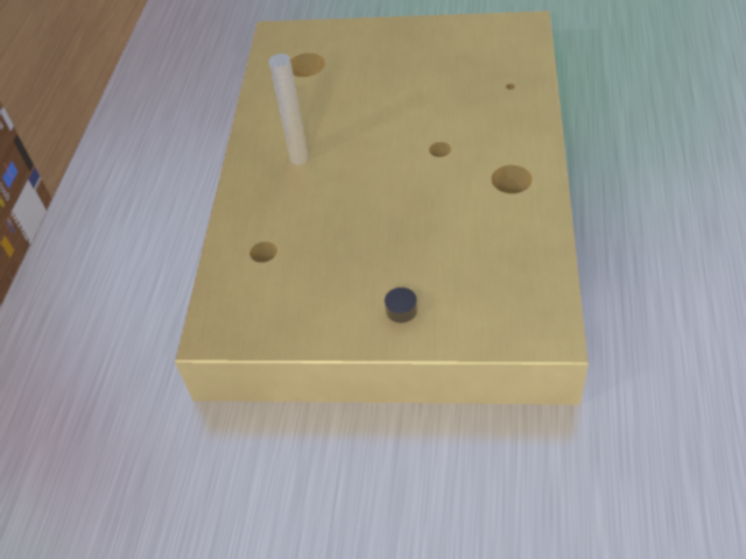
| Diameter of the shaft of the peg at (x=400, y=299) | 0.5 in |
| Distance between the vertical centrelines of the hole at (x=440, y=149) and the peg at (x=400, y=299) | 3.4 in |
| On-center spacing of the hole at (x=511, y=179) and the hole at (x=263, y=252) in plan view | 4.2 in |
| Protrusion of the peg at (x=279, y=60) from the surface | 2.0 in |
